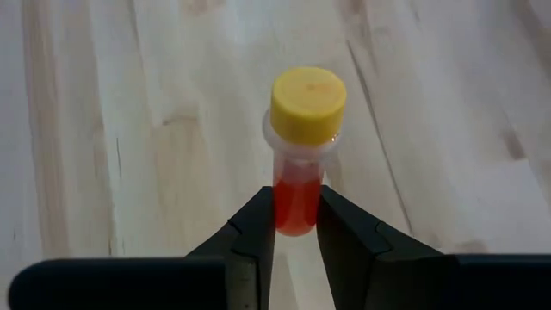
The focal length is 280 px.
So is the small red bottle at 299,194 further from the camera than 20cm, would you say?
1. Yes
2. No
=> 2.
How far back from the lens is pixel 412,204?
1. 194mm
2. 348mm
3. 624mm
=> 1.
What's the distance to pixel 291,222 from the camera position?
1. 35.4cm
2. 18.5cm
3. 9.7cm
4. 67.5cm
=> 3.
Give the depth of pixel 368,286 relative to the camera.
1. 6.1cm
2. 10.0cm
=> 1.
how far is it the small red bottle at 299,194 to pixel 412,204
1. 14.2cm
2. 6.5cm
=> 1.
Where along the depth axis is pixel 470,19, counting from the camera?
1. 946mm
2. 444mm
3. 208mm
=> 3.
